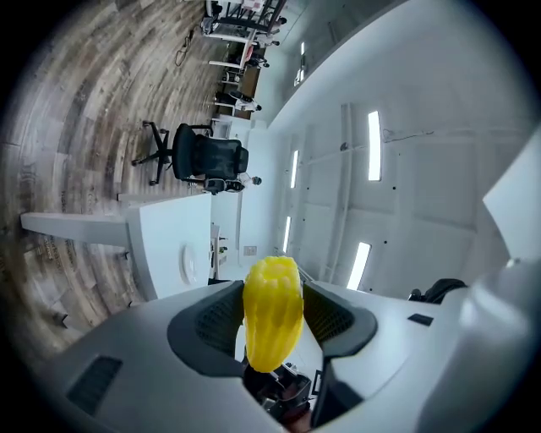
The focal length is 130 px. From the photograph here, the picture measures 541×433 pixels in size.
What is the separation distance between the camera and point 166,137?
3.468 ft

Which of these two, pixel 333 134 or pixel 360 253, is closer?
pixel 360 253

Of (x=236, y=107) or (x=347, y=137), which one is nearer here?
(x=347, y=137)

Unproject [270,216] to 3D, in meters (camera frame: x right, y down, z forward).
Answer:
(-0.108, -0.028, 5.224)

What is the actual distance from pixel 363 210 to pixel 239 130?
4984mm

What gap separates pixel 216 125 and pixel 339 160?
4.499m

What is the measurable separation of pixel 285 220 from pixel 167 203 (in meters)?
4.862

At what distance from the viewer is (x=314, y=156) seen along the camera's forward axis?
3.963 meters

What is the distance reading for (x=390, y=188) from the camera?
6.446 ft

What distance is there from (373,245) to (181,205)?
123.58 inches

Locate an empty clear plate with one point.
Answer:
(187, 263)

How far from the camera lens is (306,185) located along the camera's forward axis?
423.0 cm

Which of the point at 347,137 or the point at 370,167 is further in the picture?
the point at 347,137

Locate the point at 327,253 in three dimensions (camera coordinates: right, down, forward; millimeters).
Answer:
(1379, 900, 3014)

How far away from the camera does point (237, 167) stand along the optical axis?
60.60 inches

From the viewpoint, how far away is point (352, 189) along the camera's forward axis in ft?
9.096

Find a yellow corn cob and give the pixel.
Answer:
[272, 313]

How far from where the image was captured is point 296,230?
173.32 inches

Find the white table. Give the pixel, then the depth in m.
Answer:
(165, 241), 0.215 m

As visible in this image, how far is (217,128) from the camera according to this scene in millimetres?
4085
